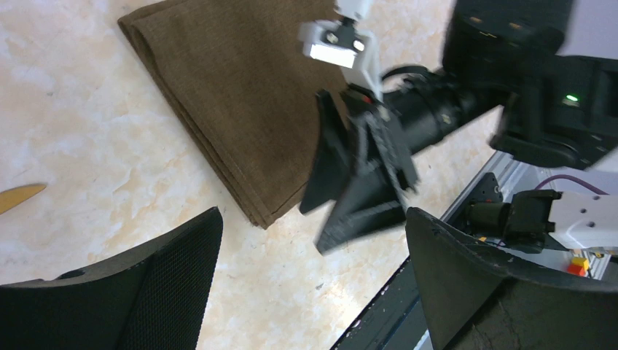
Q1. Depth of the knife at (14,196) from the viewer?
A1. 24.1 cm or so.

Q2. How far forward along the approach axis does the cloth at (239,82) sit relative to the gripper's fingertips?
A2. 21.3 cm forward.

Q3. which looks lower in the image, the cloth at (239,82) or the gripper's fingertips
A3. The gripper's fingertips are lower in the image.

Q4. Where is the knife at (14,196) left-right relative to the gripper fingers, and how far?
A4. It comes to 23.2 cm to the left.

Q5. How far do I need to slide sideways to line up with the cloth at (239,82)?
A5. Roughly 8.1 cm to the left for the cloth at (239,82).

